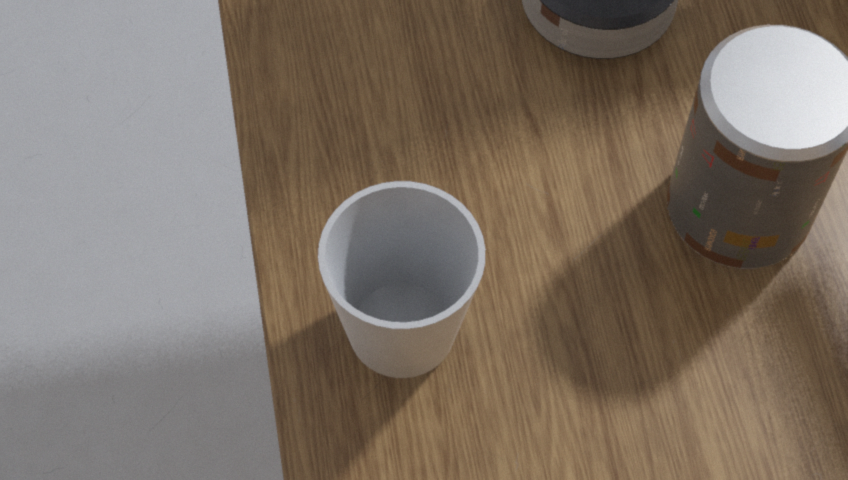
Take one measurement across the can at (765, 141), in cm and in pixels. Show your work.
Actual size ≈ 12.4 cm
Opposite edges: (729, 266), (798, 28)
Size in pixels = √((798 - 729)² + (266 - 28)²) = 248 px
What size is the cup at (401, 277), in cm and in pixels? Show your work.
Actual size ≈ 7.3 cm
Opposite edges: (319, 242), (468, 306)
Size in pixels = √((468 - 319)² + (306 - 242)²) = 162 px
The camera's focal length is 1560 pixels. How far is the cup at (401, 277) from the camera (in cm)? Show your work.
Distance from the camera = focal length × actual size / size in pixels = 1560 × 7.3 / 162 = 70.3 cm
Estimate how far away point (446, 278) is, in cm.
74.8
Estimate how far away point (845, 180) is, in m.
0.81
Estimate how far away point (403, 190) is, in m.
0.71
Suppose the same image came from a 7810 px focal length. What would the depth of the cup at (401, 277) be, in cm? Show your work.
Distance from the camera = focal length × actual size / size in pixels = 7810 × 7.3 / 162 = 351.9 cm
